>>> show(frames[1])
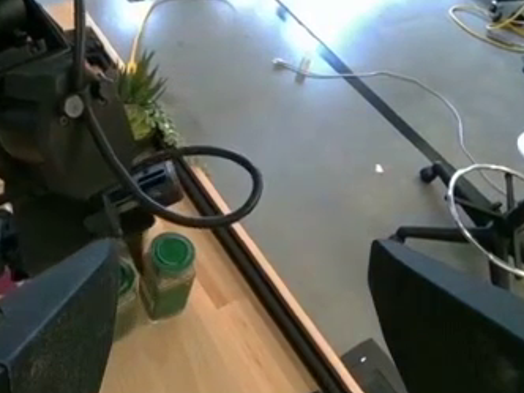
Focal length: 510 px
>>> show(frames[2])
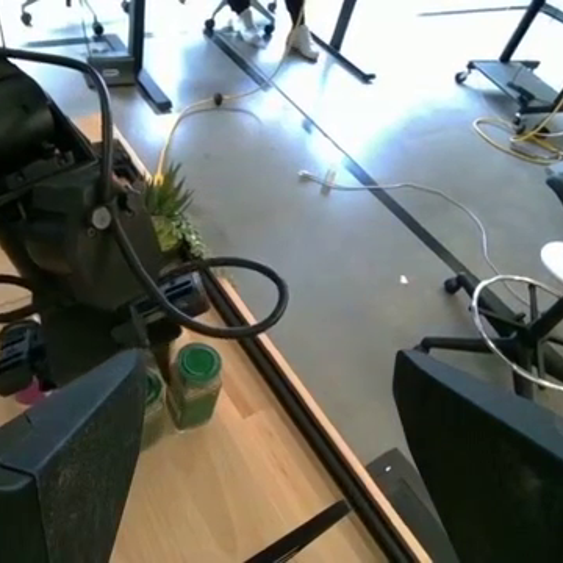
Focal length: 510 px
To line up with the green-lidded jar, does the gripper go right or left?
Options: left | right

left

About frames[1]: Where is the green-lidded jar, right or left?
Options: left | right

left

